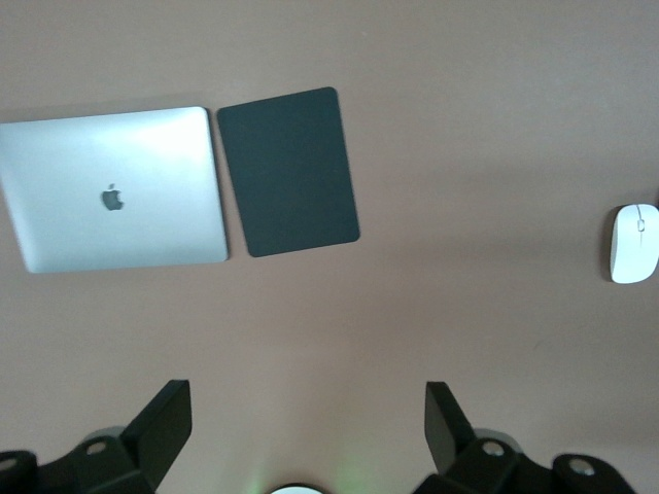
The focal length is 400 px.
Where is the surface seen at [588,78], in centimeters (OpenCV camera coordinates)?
(32.5, -21.9, 50.2)

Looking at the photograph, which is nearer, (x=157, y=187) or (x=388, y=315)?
(x=157, y=187)

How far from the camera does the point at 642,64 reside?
19.54 inches

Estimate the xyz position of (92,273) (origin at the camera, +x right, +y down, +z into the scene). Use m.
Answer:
(-0.356, 0.032, 0.586)

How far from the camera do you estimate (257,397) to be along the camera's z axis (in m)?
0.64

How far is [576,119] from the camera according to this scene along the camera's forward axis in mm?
515

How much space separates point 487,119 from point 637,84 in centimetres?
19.0

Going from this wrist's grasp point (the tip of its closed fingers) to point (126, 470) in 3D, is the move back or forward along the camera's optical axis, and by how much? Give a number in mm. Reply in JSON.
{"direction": "back", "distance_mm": 74}

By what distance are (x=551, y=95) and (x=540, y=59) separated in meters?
0.05

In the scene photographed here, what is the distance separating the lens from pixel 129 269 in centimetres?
58.2

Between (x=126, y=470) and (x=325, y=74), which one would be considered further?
(x=325, y=74)

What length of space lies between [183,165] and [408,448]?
1.838 ft

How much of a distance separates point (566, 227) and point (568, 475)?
0.54 meters

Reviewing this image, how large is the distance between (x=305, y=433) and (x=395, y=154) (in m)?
0.46

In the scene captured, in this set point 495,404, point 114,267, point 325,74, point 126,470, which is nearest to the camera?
point 126,470

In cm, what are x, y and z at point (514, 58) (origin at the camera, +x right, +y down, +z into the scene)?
(22.8, -24.3, 49.7)

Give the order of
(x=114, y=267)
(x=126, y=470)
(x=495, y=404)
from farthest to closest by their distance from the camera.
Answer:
1. (x=495, y=404)
2. (x=114, y=267)
3. (x=126, y=470)

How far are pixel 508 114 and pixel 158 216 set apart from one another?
490mm

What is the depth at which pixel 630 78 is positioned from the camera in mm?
501

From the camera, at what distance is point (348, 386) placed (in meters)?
0.63

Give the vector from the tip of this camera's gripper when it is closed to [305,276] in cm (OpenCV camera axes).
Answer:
(-2.9, -2.6, 41.5)

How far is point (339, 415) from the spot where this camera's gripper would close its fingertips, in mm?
518

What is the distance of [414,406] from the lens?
633mm

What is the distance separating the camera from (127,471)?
0.09 meters

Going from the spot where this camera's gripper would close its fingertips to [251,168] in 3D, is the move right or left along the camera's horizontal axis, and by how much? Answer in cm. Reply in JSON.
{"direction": "left", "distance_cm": 9.9}

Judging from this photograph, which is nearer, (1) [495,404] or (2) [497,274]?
(2) [497,274]

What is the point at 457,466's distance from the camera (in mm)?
97
